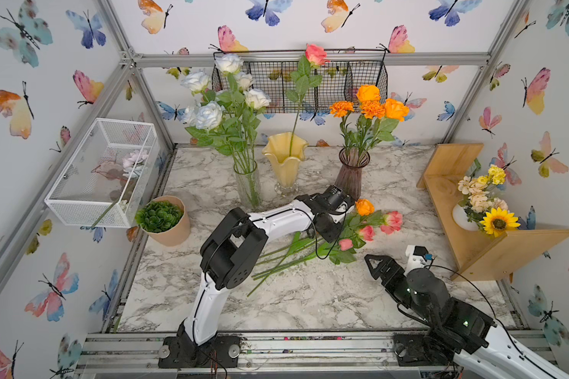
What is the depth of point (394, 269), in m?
0.706
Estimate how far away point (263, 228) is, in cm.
55.2
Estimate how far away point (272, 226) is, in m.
0.571
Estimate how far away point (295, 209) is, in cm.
65.5
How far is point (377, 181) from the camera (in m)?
1.124
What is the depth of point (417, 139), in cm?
122.7
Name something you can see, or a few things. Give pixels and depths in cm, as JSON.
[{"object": "orange artificial flower", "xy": [396, 110], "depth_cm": 81.3}, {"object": "pink artificial rose", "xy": [305, 75], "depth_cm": 85.1}, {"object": "small orange marigold flower", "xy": [339, 108], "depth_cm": 84.6}, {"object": "orange flower front", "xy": [370, 108], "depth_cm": 81.9}, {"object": "clear glass vase", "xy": [246, 170], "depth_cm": 94.6}]
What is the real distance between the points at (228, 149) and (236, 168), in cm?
7.8
